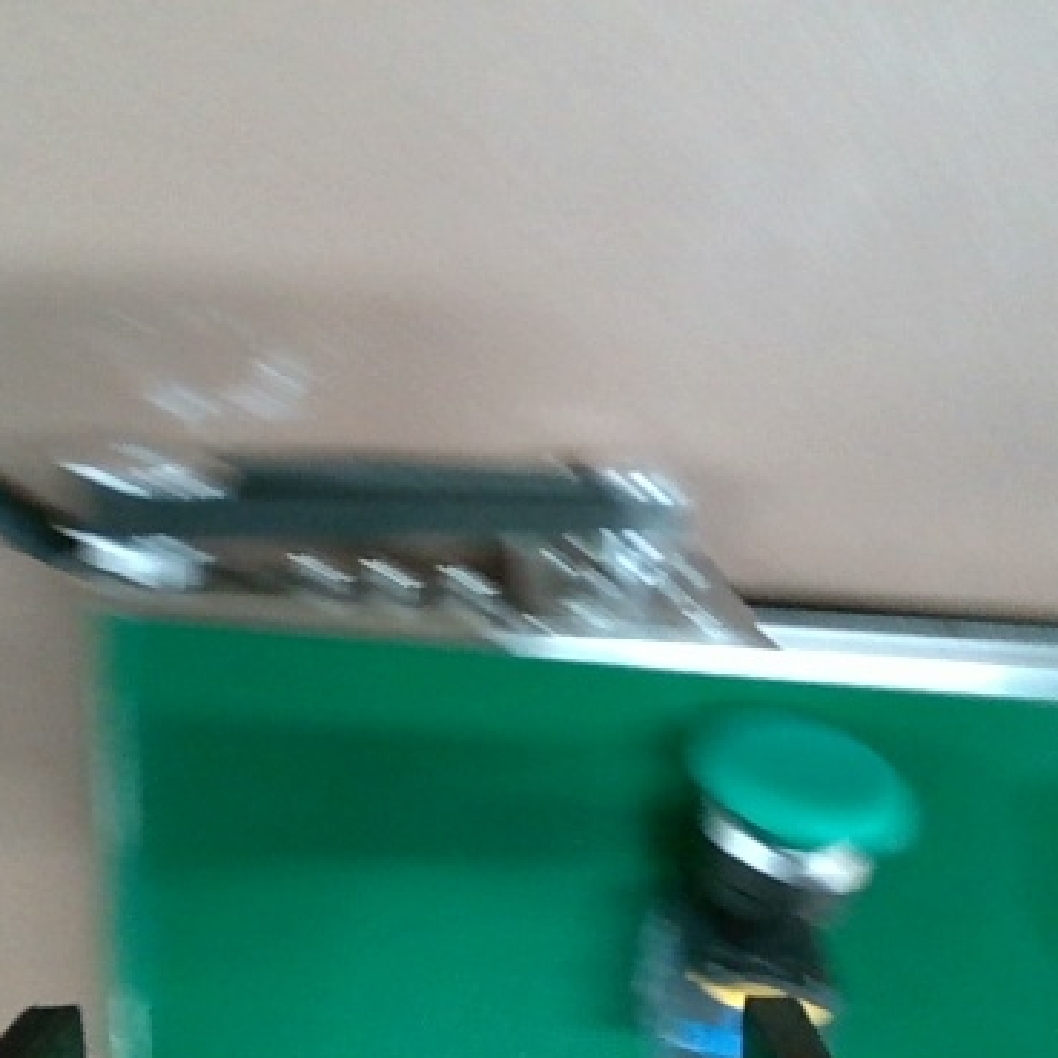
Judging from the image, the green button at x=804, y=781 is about 0.046 m long.
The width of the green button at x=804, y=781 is 0.026 m.
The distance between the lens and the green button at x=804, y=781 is 0.222 m.
